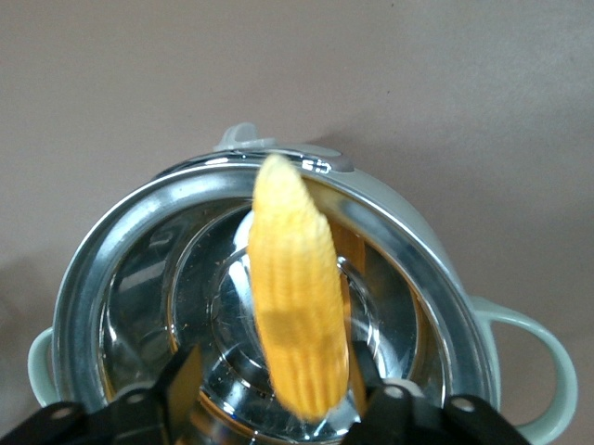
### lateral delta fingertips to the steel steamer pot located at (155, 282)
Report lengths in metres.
Left: 0.076m.

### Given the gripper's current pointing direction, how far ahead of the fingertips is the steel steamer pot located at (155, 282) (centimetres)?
5.8cm.

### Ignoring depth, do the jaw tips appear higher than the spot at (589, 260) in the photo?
No.

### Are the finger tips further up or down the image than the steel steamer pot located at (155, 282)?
Down.

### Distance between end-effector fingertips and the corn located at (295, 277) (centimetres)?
3.9cm.

